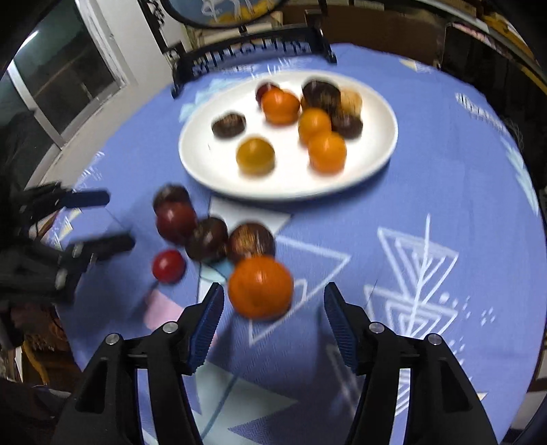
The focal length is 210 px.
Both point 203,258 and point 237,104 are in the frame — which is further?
point 237,104

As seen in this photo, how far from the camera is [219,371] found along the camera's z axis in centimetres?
13.3

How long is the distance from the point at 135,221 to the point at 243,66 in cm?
45.0

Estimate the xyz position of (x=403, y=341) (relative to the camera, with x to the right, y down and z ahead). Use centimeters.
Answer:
(5.5, 4.6, 6.9)

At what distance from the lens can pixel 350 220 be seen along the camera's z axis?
0.174m

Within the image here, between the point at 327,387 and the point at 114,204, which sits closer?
the point at 327,387

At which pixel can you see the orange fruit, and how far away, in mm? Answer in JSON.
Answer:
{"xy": [260, 291], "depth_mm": 122}

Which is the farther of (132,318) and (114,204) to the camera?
(114,204)

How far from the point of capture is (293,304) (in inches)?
5.98

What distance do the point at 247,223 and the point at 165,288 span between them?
10.0cm

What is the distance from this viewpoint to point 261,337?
0.471 ft

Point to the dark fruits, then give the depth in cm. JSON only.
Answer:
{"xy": [251, 241], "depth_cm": 15.9}

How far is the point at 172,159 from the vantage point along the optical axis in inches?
10.22

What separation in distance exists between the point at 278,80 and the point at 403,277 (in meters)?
0.318

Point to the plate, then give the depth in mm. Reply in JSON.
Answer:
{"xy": [205, 161], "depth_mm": 220}

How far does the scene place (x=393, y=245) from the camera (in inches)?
6.18

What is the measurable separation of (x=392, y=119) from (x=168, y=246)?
275mm

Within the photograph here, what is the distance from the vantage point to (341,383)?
11.7cm

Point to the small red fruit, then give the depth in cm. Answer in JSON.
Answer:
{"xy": [169, 266], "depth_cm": 16.1}

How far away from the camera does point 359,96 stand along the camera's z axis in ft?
0.668

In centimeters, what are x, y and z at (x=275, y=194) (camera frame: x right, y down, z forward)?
(0.0, -2.8, 15.6)
